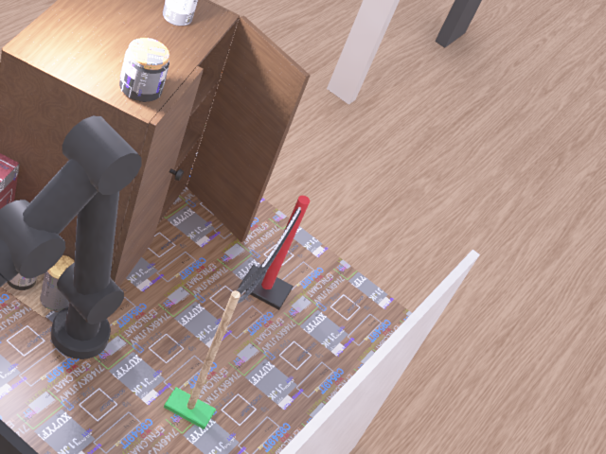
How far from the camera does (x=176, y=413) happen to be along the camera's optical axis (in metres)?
2.150

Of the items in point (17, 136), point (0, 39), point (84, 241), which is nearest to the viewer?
point (84, 241)

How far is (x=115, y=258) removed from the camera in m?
2.197

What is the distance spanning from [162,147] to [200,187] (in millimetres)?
516

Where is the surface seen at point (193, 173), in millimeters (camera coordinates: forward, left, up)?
(2562, 275, 135)

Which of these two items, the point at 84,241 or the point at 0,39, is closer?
the point at 84,241

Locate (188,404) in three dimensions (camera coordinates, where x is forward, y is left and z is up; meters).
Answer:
(2.146, 0.240, -0.374)

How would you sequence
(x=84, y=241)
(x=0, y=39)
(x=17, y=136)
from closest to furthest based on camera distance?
(x=84, y=241) → (x=17, y=136) → (x=0, y=39)

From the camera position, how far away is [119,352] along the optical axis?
87.24 inches

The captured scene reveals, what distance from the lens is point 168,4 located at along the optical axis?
6.916 ft

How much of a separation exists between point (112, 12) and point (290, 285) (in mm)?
781

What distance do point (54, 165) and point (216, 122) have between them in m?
0.475

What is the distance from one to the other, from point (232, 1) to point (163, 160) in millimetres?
2292

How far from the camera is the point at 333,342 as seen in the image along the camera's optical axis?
2412 millimetres

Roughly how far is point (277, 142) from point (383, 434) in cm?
112.5

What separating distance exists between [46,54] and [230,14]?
446 millimetres

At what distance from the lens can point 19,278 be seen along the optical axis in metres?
2.215

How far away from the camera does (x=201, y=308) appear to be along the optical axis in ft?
7.750

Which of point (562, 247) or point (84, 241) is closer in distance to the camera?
point (84, 241)

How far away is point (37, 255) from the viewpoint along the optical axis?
5.762ft

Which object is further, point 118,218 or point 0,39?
point 0,39

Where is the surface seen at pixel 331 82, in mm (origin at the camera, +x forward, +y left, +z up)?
(4025, -114, 570)

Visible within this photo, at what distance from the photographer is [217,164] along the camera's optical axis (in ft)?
8.135
